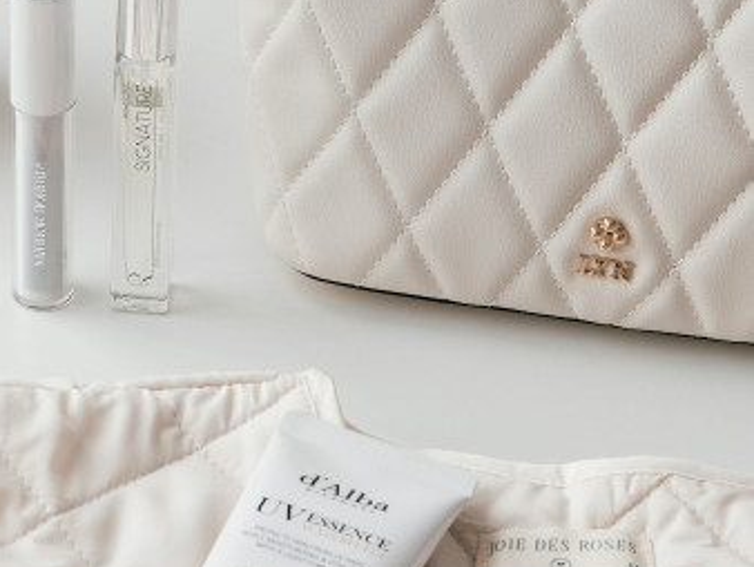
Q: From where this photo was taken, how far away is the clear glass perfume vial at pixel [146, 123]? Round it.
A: Around 0.88 metres
